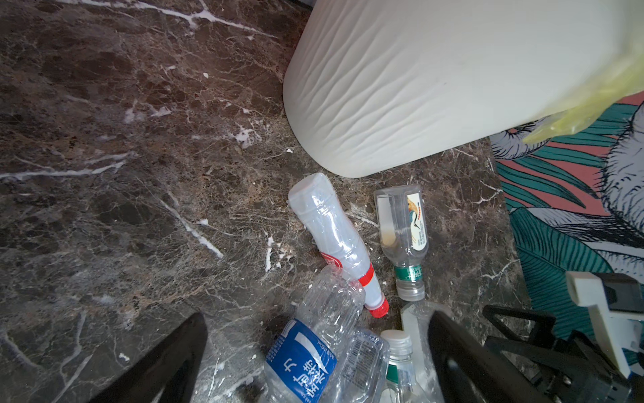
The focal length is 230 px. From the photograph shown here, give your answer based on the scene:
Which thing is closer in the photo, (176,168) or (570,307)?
(176,168)

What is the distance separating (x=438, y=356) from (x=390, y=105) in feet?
0.576

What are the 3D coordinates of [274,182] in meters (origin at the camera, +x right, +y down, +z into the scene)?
(-0.055, -0.016, 0.301)

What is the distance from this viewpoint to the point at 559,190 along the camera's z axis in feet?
1.928

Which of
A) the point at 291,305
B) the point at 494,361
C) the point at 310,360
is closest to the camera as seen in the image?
the point at 494,361

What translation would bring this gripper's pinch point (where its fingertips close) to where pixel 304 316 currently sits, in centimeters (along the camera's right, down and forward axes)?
(-1.4, 7.3, 15.2)

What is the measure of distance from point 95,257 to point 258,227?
0.148 m

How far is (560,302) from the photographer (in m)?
0.577

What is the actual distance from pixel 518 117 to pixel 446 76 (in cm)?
7.1

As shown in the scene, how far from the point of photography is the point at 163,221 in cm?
23.1

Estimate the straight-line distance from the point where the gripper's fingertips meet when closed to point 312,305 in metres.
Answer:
0.163

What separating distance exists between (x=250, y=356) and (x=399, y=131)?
0.270 metres

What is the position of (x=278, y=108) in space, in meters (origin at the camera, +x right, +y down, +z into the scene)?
(-0.055, -0.117, 0.328)

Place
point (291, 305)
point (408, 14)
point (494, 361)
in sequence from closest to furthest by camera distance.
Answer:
1. point (494, 361)
2. point (408, 14)
3. point (291, 305)

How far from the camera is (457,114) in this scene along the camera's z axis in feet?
0.606

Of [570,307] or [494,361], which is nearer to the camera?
[494,361]

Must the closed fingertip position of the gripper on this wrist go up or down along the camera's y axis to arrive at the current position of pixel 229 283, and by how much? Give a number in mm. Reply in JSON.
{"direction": "down", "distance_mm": 40}

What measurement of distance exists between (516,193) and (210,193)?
0.815 meters

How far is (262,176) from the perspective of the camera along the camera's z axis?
0.966 feet

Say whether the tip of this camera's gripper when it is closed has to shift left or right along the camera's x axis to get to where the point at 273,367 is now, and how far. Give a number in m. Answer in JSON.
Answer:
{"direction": "left", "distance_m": 0.041}

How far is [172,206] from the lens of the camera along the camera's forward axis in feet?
0.781

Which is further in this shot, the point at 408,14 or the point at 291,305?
the point at 291,305

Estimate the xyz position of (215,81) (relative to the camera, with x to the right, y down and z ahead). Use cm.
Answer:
(-12.9, -13.7, 28.9)

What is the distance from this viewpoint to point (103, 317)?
0.643 ft

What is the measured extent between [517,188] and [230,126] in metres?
0.794

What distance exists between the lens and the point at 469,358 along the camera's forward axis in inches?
2.88

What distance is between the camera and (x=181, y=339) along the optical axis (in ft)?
0.253
